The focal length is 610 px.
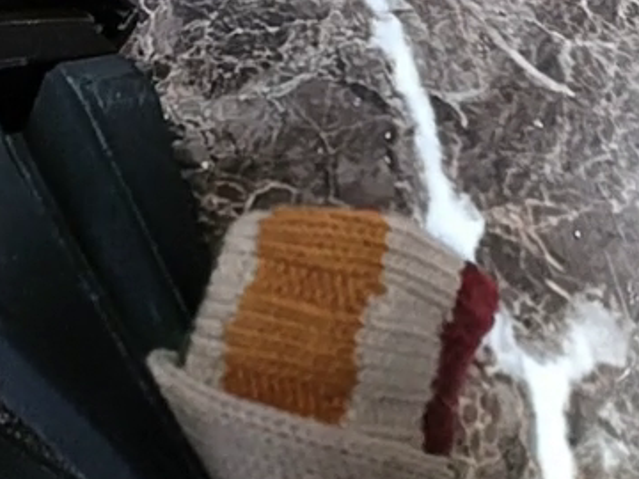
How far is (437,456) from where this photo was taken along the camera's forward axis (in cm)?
7.6

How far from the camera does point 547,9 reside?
9.8 centimetres

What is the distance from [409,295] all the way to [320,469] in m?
0.025

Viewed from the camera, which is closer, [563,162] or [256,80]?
[563,162]

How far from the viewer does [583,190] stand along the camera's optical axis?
0.298ft

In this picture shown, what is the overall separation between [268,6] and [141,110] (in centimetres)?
4.8

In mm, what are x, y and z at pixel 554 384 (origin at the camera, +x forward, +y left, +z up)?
(87, -37, -21)

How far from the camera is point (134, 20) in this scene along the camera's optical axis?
0.133 metres

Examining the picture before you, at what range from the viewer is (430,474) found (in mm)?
74

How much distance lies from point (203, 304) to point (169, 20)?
8.0 cm

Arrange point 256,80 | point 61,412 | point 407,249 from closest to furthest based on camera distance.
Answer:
point 61,412
point 407,249
point 256,80

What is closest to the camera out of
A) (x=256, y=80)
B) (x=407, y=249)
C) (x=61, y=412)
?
(x=61, y=412)

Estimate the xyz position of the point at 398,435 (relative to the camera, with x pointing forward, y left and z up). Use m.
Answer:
(0.075, -0.010, -0.025)

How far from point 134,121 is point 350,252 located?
1.42 inches

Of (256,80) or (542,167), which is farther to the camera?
(256,80)

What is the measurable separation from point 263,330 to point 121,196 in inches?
1.03

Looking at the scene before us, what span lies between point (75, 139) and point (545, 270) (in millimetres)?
72

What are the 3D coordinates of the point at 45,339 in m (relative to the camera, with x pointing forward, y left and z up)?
(0.059, 0.029, -0.010)

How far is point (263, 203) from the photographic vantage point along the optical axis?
0.112 meters

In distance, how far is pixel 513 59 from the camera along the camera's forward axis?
0.099 metres

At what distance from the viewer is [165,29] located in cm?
13.0

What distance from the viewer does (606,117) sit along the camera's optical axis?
0.091 metres

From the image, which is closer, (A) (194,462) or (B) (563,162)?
(A) (194,462)
